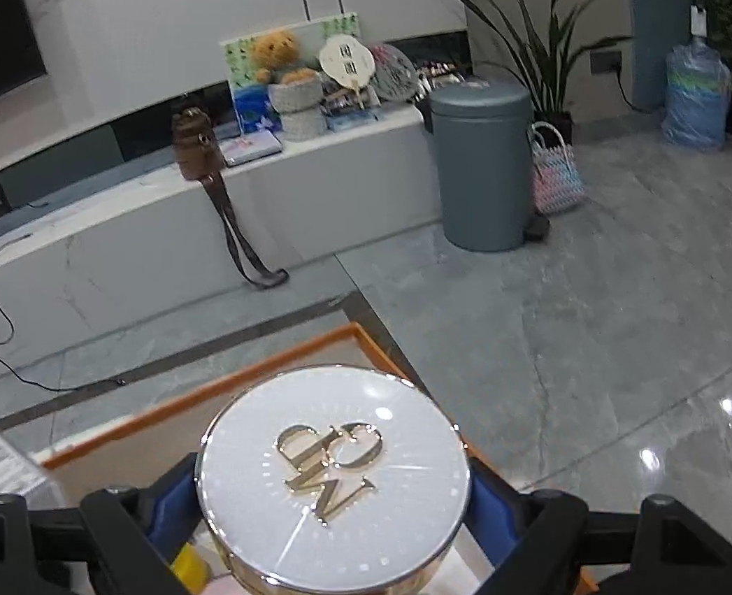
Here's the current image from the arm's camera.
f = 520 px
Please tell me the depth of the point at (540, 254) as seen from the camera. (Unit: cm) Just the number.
125
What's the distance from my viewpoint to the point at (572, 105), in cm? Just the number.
173
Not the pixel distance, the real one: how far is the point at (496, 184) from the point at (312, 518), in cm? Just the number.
118
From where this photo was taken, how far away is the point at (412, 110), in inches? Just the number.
53
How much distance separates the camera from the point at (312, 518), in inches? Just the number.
4
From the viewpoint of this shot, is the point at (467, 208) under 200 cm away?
yep
